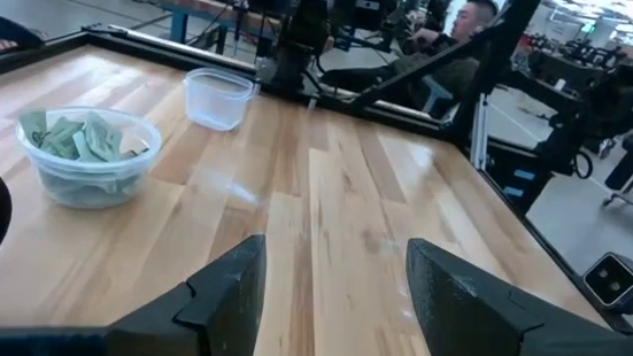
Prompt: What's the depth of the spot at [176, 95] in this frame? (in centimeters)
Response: Depth: 56.8 cm.

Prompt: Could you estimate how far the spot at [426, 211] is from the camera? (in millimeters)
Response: About 478 mm.

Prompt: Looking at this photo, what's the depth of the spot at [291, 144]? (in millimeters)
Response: That's 538 mm.

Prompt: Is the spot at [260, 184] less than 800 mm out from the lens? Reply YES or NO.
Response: YES.

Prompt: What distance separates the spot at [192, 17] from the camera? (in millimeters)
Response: The camera is 1748 mm from the spot at [192, 17].

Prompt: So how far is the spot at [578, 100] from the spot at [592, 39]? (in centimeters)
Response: That's roughly 305.6 cm.

